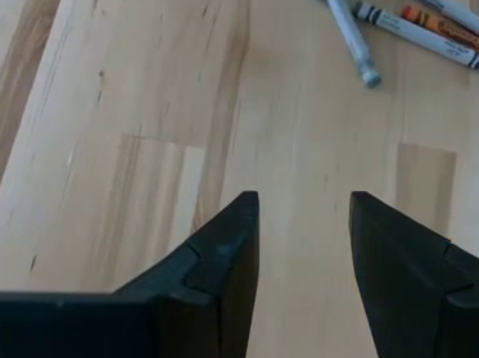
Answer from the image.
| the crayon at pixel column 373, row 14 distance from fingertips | 15 centimeters |
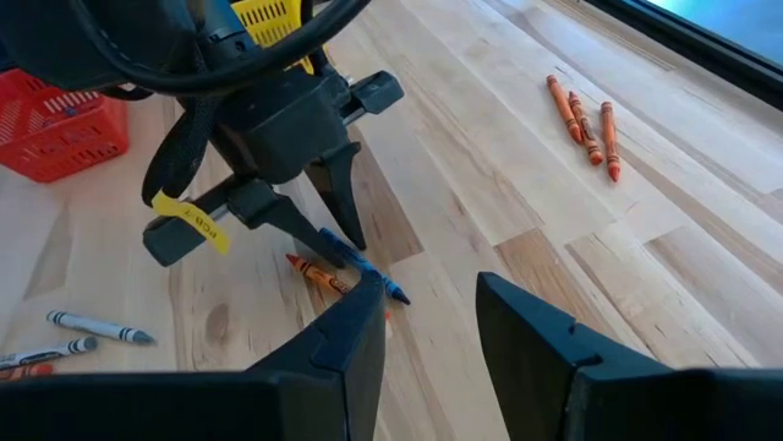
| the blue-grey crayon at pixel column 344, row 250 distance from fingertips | 19 centimeters |
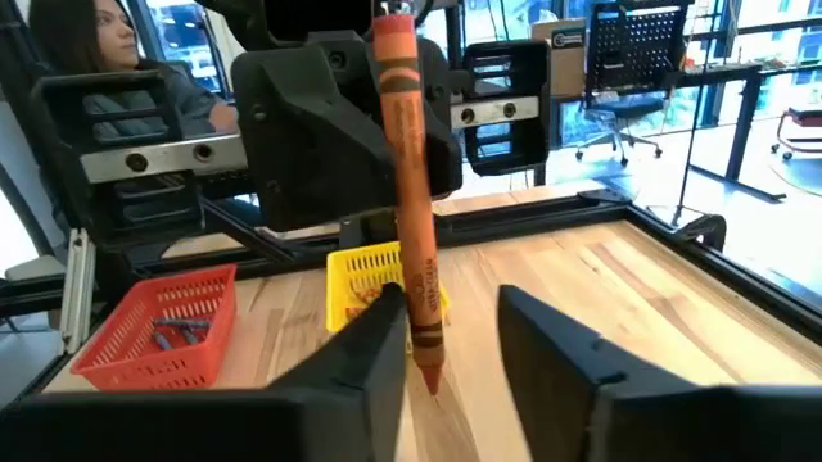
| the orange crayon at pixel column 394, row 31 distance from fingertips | 7 centimeters |
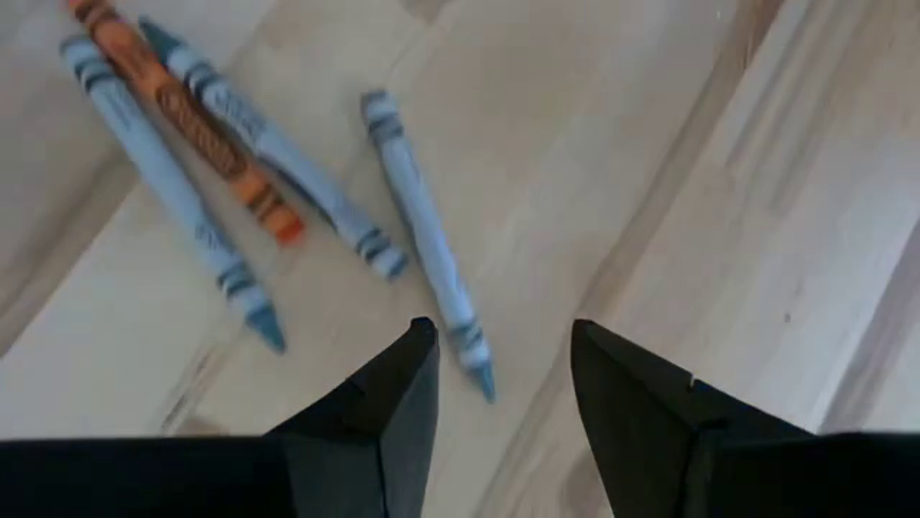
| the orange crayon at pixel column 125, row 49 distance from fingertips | 12 centimeters |
